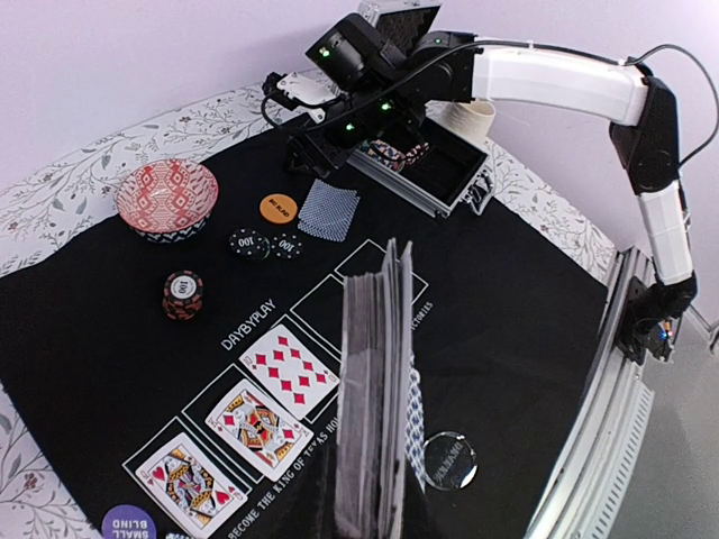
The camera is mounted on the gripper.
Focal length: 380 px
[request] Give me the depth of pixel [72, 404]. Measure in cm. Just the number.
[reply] 27.2
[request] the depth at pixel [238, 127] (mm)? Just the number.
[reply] 563
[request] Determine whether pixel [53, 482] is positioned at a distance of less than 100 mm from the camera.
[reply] No
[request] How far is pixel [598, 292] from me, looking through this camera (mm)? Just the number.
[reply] 552
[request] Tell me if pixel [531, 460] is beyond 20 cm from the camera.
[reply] Yes
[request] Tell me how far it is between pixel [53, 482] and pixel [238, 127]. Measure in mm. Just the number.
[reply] 538
